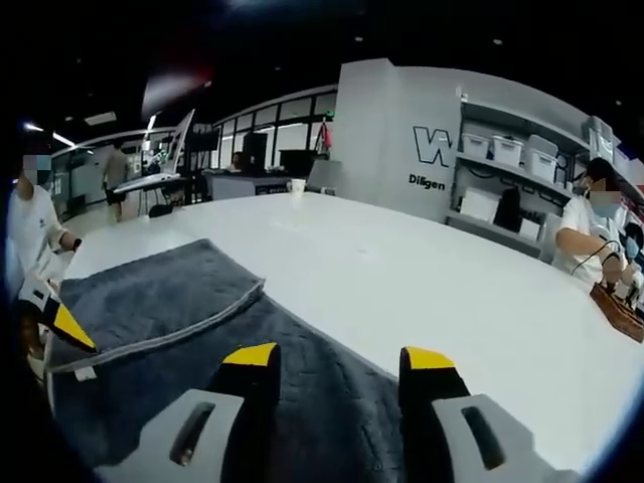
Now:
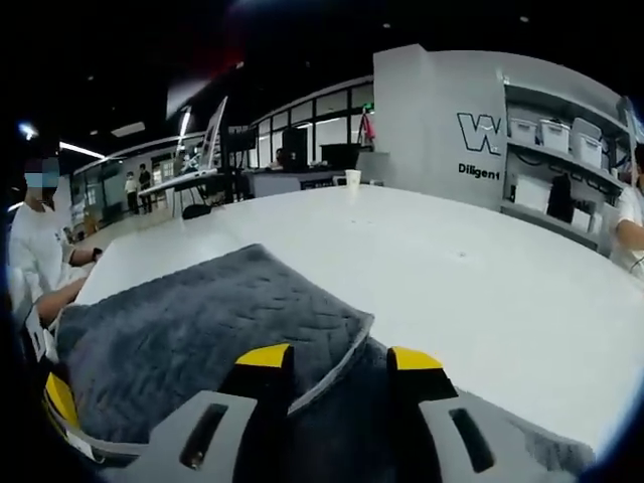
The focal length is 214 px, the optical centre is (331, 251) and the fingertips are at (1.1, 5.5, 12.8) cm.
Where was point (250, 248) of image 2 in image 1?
[199, 241]
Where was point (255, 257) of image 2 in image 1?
[204, 249]
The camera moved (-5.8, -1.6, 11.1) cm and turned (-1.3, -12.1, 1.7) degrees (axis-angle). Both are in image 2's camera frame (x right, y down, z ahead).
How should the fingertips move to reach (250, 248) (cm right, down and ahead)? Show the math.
Same point in image 1: (199, 241)
Lens distortion: too large to triangulate
Estimated depth ≈ 29.5 cm
Right of the camera ≈ -11.8 cm
Down from the camera ≈ -0.5 cm
From the fingertips = (right, down, depth) - fingertips = (-11.8, -0.5, 29.5) - (1.1, 5.5, 12.8) = (-12.9, -6.0, 16.7) cm
Between the fingers? no
